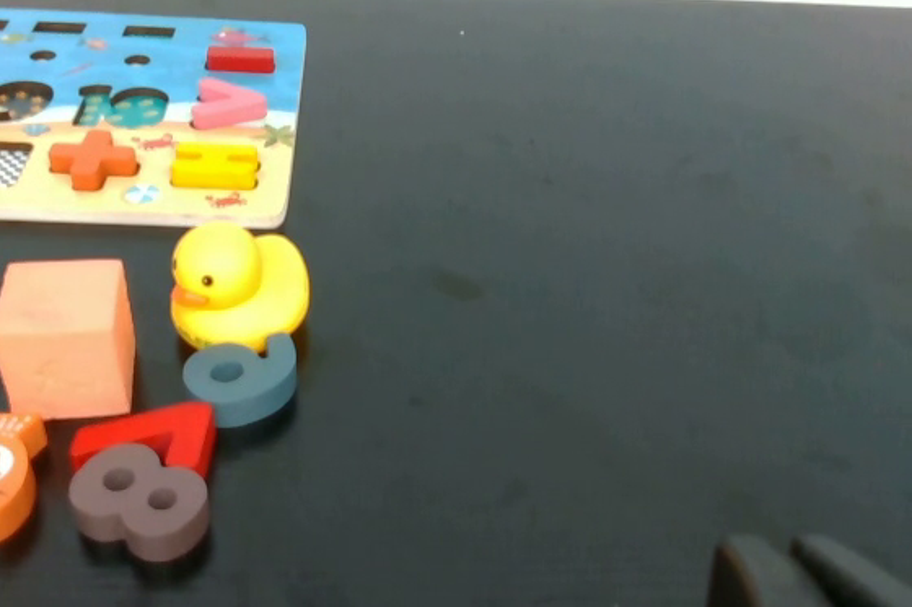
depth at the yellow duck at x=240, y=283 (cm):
29.7
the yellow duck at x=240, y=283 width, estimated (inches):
1.7
